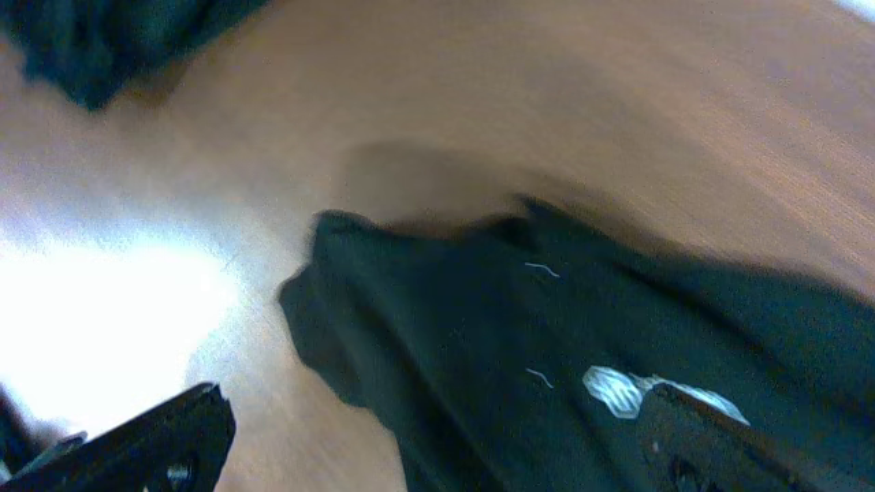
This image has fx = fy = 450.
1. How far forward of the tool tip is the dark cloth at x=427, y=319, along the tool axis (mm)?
About 186 millimeters
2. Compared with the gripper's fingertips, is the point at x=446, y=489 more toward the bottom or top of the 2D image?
Bottom
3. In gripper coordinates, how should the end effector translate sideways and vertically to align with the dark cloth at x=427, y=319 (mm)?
Left by 6 millimeters / down by 103 millimeters
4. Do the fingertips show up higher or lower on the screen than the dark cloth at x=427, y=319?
Lower
